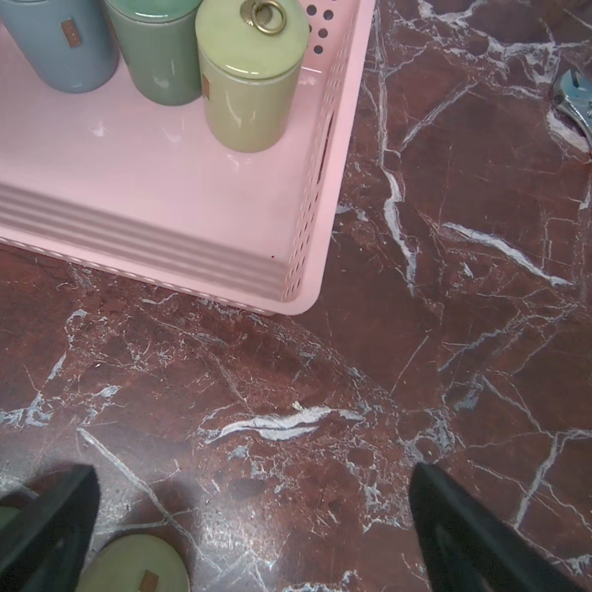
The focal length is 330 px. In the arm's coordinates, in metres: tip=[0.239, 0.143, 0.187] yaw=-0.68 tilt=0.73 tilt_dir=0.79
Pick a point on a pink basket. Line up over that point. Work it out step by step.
Pink basket: pixel (101, 179)
Spot straight below the gripper: (234, 421)
Error right in the picture ≈ -0.122 m
Error up in the picture ≈ 0.188 m
Picture right, in the arm's axes = (cos(yaw), sin(yaw)) = (cos(-0.68), sin(-0.68)) = (0.778, -0.629)
Picture up, in the arm's axes = (-sin(yaw), cos(yaw)) = (0.629, 0.778)
Move = error right × picture right + error up × picture up = -0.122 × (0.778, -0.629) + 0.188 × (0.629, 0.778) = (0.023, 0.223) m
Goal = tip + move = (0.239, 0.143) + (0.023, 0.223) = (0.262, 0.366) m
Length of the move = √(0.023² + 0.223²) = 0.224 m
Already lined up (within 0.02 m)? 0.224 ≥ 0.02, so no
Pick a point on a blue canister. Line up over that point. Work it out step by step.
Blue canister: pixel (61, 33)
Spot straight below the gripper: (234, 421)
Error right in the picture ≈ -0.139 m
Error up in the picture ≈ 0.266 m
Picture right, in the arm's axes = (cos(yaw), sin(yaw)) = (cos(-0.68), sin(-0.68)) = (0.778, -0.629)
Picture up, in the arm's axes = (-sin(yaw), cos(yaw)) = (0.629, 0.778)
Move = error right × picture right + error up × picture up = -0.139 × (0.778, -0.629) + 0.266 × (0.629, 0.778) = (0.059, 0.294) m
Goal = tip + move = (0.239, 0.143) + (0.059, 0.294) = (0.298, 0.437) m
Length of the move = √(0.059² + 0.294²) = 0.300 m
Already lined up (within 0.02 m)? 0.300 ≥ 0.02, so no
